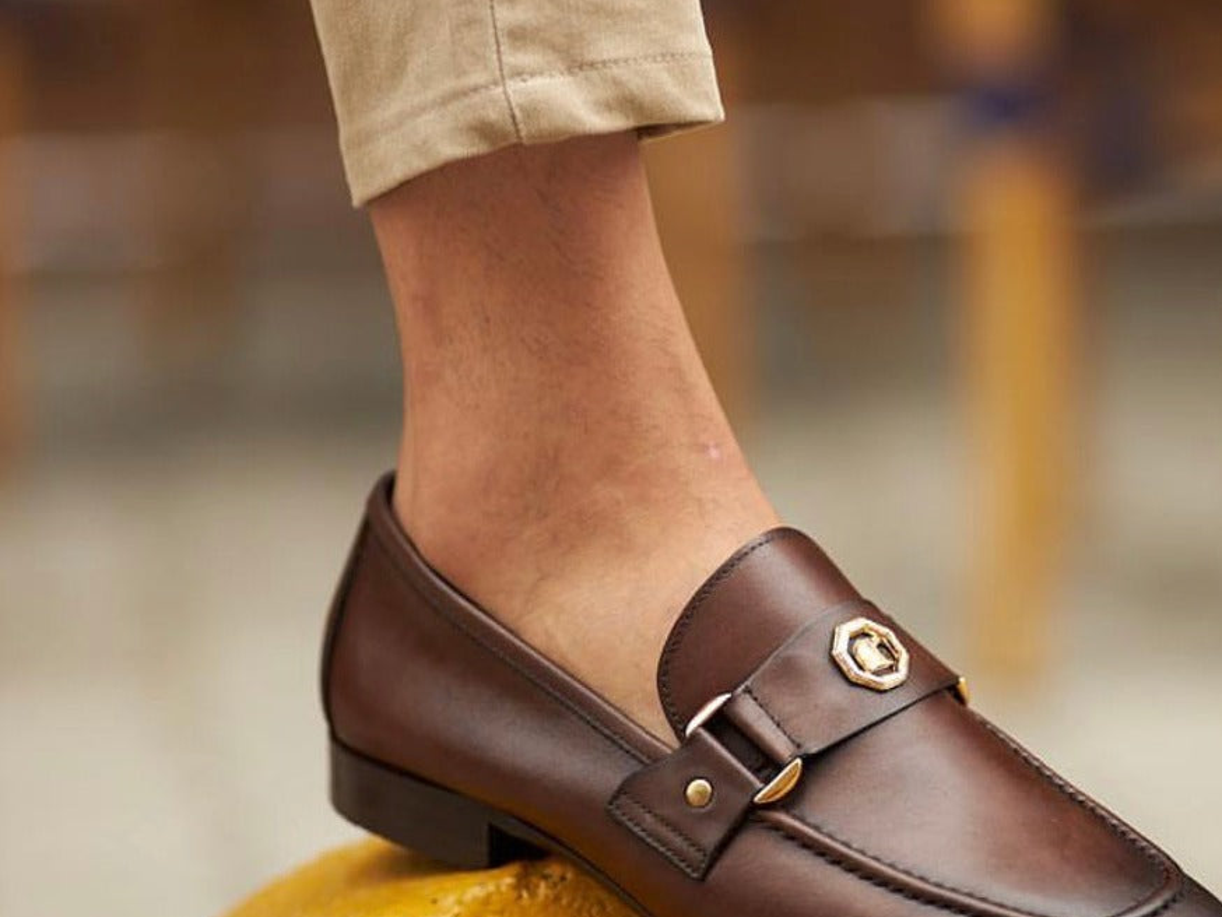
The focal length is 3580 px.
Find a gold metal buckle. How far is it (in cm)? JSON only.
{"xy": [776, 780], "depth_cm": 96.0}
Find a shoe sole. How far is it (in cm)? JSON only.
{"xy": [515, 839], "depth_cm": 105.5}
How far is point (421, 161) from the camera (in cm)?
98.6
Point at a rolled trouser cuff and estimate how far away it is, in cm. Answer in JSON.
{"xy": [532, 116], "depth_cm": 97.4}
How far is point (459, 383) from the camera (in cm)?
102.9
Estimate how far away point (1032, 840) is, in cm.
95.7
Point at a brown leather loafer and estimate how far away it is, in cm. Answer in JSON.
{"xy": [792, 815], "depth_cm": 96.4}
